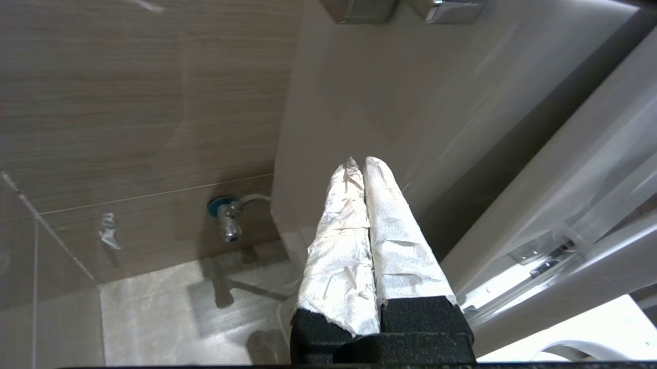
Input: please estimate depth for the spot at pixel x=288, y=28
(in inches) Digits only.
Output: 15.0
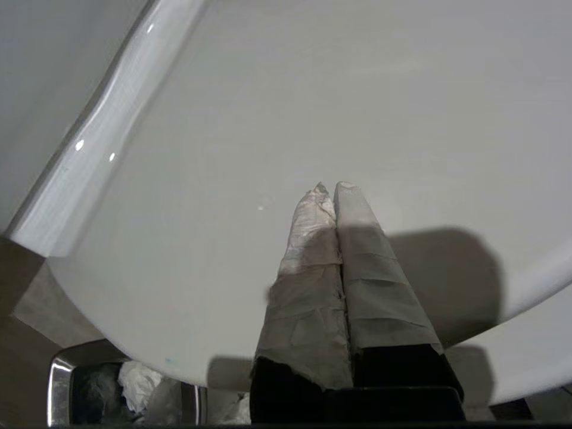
Input: please estimate depth for the spot at pixel x=84, y=133
(in inches) Digits only.
Output: 17.7
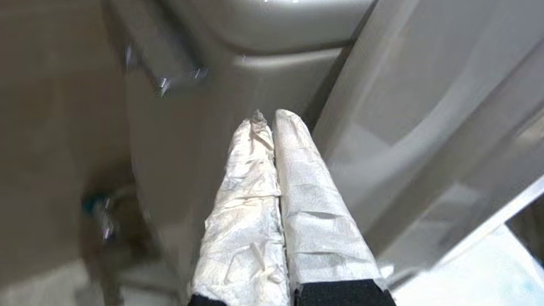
Input: please estimate depth for the spot at pixel x=529, y=305
(in inches) Digits only.
Output: 19.3
